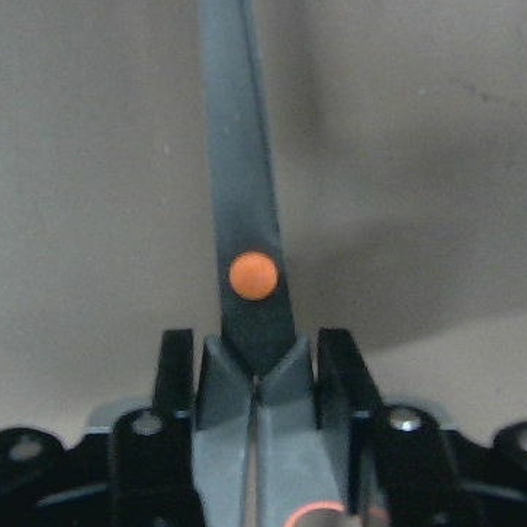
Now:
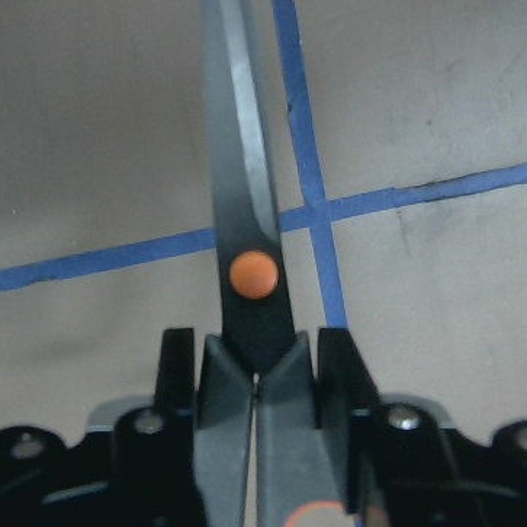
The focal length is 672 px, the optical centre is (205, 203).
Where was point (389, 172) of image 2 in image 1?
out of view
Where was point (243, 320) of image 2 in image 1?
moved
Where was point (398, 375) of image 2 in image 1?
out of view
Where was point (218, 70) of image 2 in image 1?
moved
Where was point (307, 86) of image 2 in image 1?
out of view
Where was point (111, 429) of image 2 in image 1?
on the gripper
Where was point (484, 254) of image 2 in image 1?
out of view
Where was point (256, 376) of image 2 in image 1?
moved
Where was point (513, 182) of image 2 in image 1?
out of view
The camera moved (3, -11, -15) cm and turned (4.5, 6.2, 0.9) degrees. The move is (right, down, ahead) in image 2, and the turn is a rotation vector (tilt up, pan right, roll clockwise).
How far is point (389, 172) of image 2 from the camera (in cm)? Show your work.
In image 1: out of view, so can't triangulate
Depth ≈ 30.7 cm
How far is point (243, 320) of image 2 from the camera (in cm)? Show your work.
In image 1: it moved, so can't triangulate
Depth ≈ 14.7 cm
